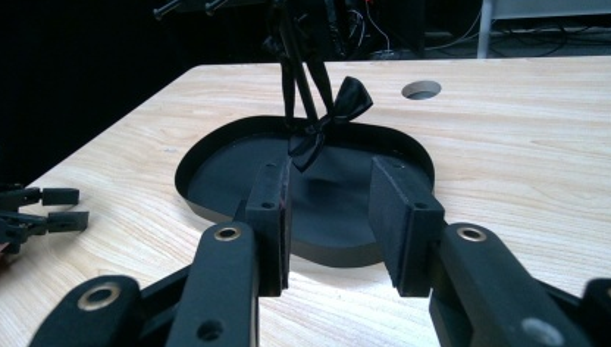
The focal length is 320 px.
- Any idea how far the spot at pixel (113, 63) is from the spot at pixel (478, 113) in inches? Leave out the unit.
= 47.0
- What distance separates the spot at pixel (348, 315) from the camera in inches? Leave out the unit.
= 9.1
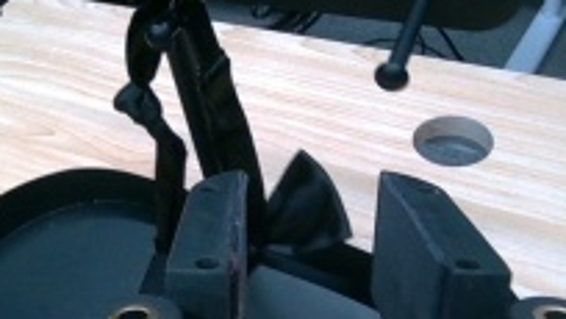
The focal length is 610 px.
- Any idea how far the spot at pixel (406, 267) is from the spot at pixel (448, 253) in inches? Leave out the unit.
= 0.5
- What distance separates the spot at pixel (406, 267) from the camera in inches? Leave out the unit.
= 3.5
